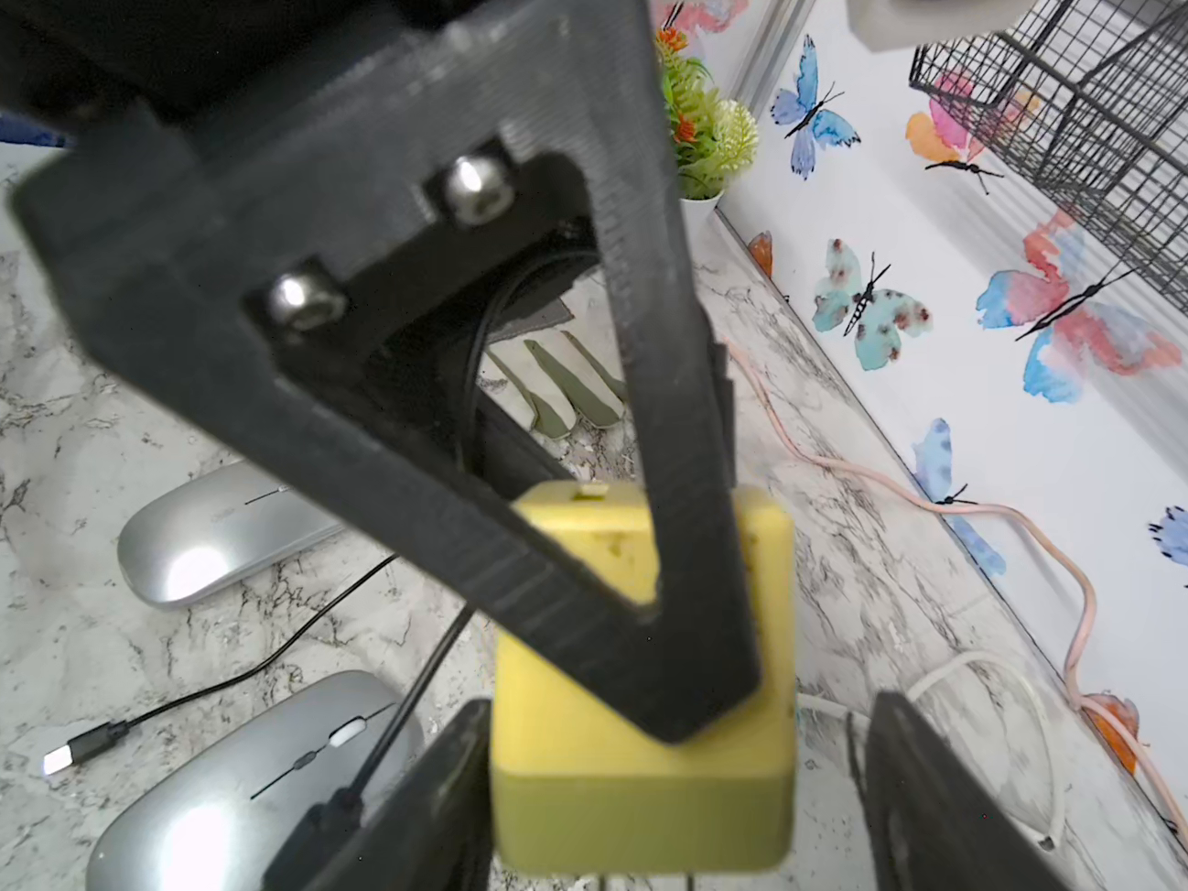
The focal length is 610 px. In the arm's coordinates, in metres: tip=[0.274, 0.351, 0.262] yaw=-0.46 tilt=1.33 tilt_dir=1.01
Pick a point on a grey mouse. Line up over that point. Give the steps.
Grey mouse: at (178, 859)
Where the gripper would land: below the picture
Error right in the picture ≈ -0.100 m
Error up in the picture ≈ 0.022 m
Picture right, in the arm's axes = (cos(yaw), sin(yaw)) = (cos(-0.46), sin(-0.46)) = (0.896, -0.444)
Picture up, in the arm's axes = (-sin(yaw), cos(yaw)) = (0.444, 0.896)
Move = error right × picture right + error up × picture up = -0.100 × (0.896, -0.444) + 0.022 × (0.444, 0.896) = (-0.080, 0.064) m
Goal = tip + move = (0.274, 0.351) + (-0.080, 0.064) = (0.194, 0.415) m
Distance to move = √((-0.080)² + 0.064²) = 0.102 m
Lined up already (within 0.02 m)? 0.102 ≥ 0.02, so no
